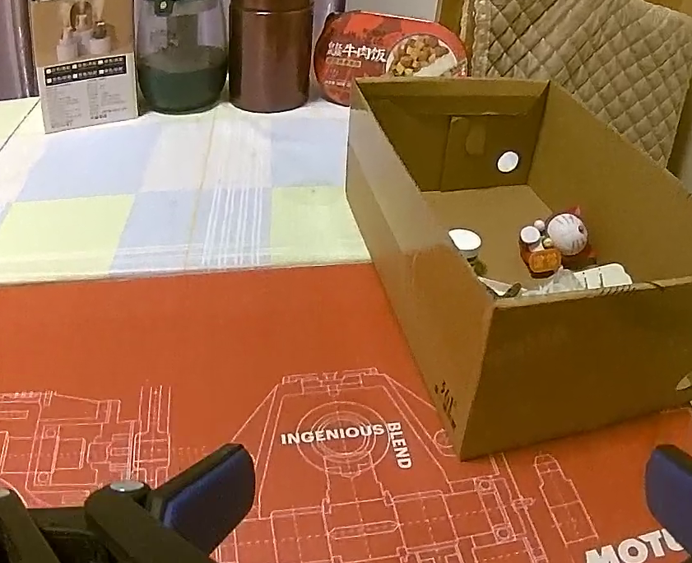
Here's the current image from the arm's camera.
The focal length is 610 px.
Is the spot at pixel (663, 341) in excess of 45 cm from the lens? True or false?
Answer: False.
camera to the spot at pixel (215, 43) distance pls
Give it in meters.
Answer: 0.757
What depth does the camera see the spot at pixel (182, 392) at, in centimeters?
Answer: 41.9
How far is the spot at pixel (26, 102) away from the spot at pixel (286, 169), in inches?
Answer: 18.3
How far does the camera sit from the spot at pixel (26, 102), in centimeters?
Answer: 80.7
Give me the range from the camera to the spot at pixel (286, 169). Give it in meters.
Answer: 0.669
